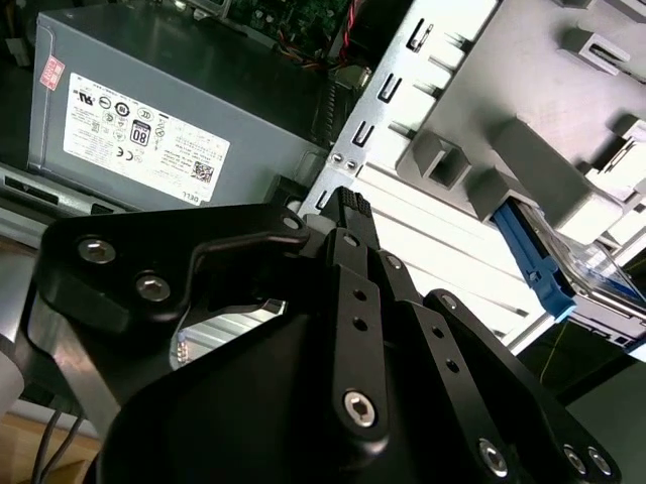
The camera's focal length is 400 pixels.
Guess how far the surface at [232, 395] is from the lens. I need it in millimeters. A rough figure will do. Spell it out.
=> sixty-five millimetres
Camera distance of the surface at [603, 295]? I need it in millimeters. A rough figure will do. Spell it out.
=> two hundred fifty-three millimetres
What's the 3D distance the surface at [43, 121] to the surface at [197, 170]? I need it in millimeters. A rough figure will do. Spell it out.
=> seventy-seven millimetres
If you measured from the camera, would the surface at [372, 170] or the surface at [197, 170] be closer?
=> the surface at [197, 170]
How far is the surface at [610, 86] from where the picture was taken? I need it in millimeters. A rough figure will do. Spell it out.
=> three hundred thirteen millimetres
Depth of the surface at [525, 122] from the viewer? I need it in millimeters. A rough figure will do. Spell it out.
=> three hundred thirty-three millimetres
Please compute the straight-line distance between the surface at [232, 395] and the surface at [372, 170]. I need it in millimeters. A rough figure will do. Spell it out.
=> three hundred twenty-five millimetres
How much distance separates the camera from the surface at [43, 121]? I need it in millimeters. A rough figure will do. Spell it out.
=> one hundred ninety-four millimetres
